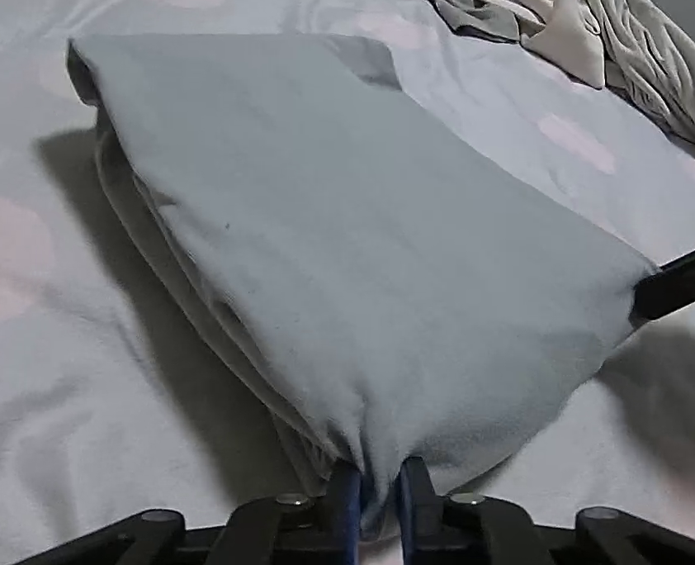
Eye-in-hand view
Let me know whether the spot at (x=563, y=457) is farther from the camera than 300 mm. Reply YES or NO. NO
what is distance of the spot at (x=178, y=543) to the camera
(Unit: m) 0.089 m
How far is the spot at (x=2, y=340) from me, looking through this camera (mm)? 175 mm
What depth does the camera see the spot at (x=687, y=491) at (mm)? 242 mm
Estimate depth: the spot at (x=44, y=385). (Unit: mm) 171 mm
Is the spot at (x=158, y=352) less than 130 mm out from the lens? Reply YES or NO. NO
